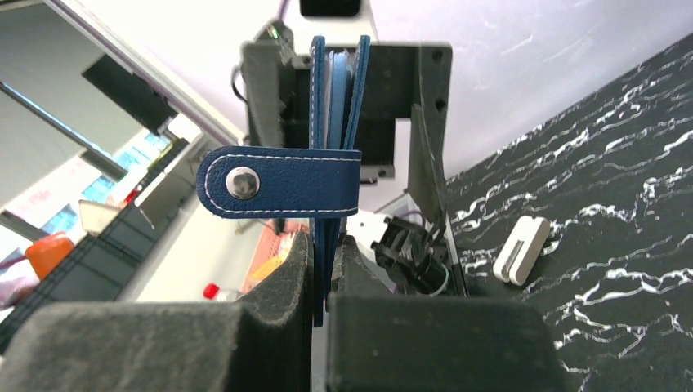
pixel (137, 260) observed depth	2225 mm
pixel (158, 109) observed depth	851 mm
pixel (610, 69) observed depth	635 mm
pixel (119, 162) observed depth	2913 mm
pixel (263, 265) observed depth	1005 mm
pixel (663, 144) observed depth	477 mm
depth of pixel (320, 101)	118 mm
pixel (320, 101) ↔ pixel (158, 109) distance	878 mm
